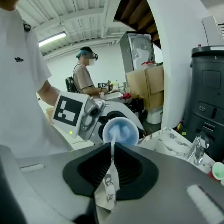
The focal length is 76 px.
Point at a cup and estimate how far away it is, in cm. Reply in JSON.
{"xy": [122, 130], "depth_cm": 16.9}
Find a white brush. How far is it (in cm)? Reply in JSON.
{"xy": [112, 150], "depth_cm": 10.2}
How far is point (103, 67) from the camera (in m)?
2.996
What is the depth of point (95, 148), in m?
0.087
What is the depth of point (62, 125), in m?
0.132
